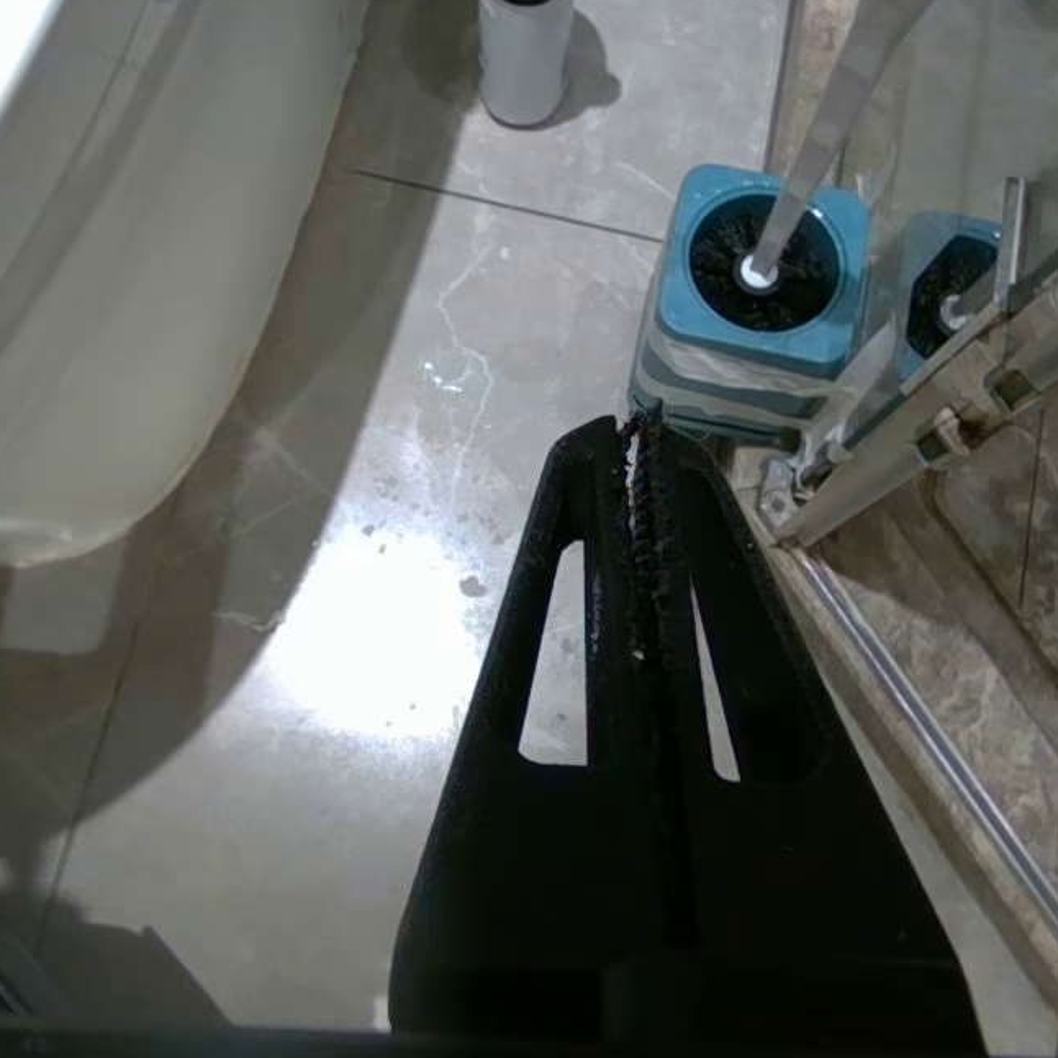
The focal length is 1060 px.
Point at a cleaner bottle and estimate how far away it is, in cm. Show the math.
Location: (513, 40)
Edges: (479, 21), (572, 21)
Size in the image = 572 − 479 = 93 px
Physical size ≈ 5.5 cm
Distance from the camera = focal length × physical size / size in the image = 1060 × 5.5 / 93 = 62.7 cm
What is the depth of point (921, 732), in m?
0.577
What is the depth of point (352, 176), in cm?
70.0
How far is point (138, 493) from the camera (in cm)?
63.2
